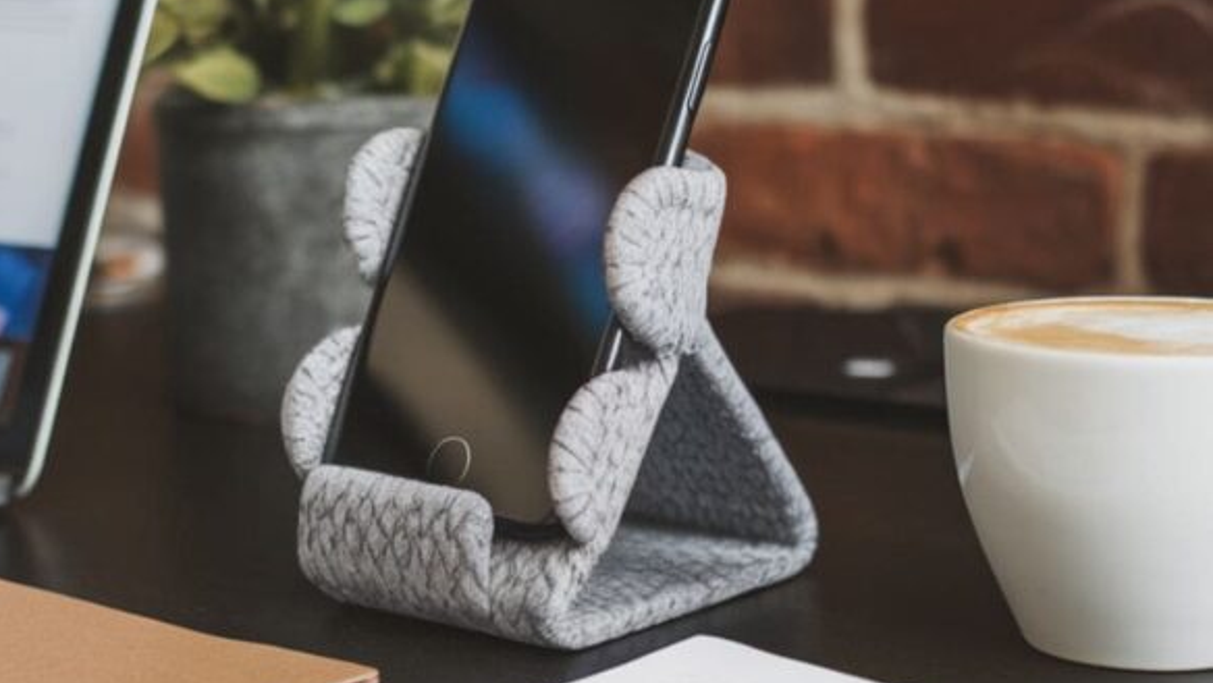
the gray knitted fabric stand at pixel column 609, row 451 depth from viewpoint: 83.0 cm
the gray ceramic pot z distance from camera: 107.0 cm
